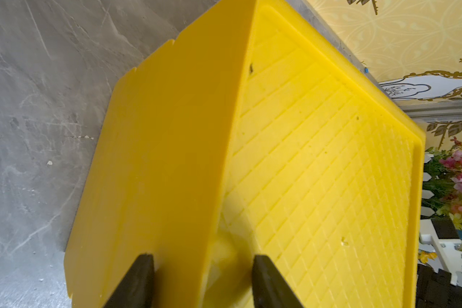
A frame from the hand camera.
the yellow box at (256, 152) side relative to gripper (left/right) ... right
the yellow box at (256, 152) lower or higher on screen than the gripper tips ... higher
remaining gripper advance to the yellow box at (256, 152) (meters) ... 0.022
